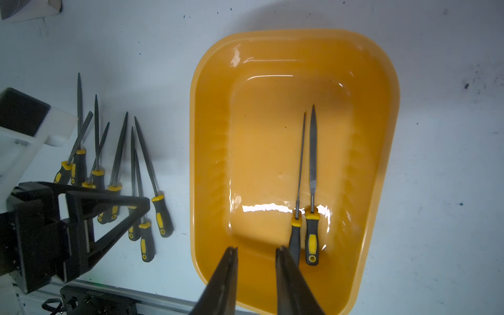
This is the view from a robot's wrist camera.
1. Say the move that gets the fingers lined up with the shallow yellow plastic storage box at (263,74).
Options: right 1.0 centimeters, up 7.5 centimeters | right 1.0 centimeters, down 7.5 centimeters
right 1.0 centimeters, up 7.5 centimeters
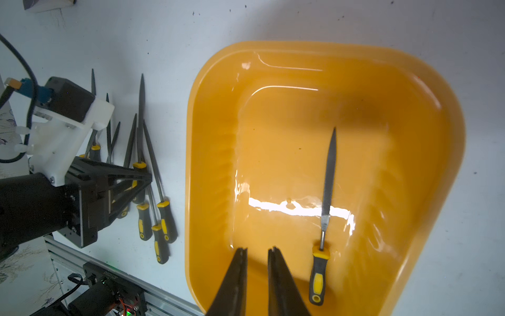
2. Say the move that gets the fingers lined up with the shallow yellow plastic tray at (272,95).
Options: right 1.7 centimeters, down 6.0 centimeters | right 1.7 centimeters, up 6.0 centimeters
right 1.7 centimeters, up 6.0 centimeters
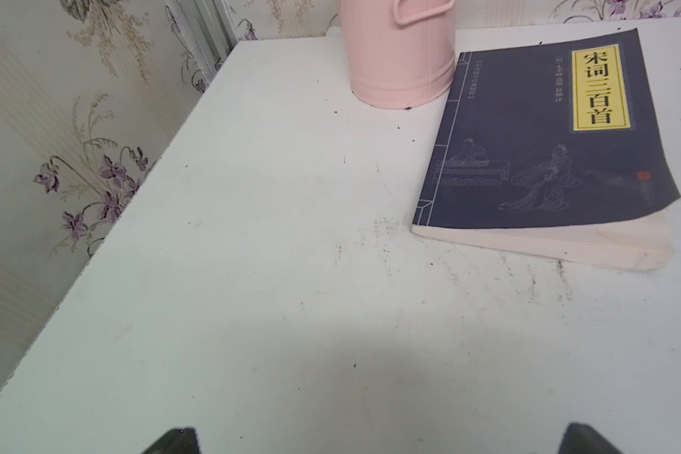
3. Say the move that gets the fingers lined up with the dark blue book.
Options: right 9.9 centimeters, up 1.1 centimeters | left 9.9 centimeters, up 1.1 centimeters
right 9.9 centimeters, up 1.1 centimeters
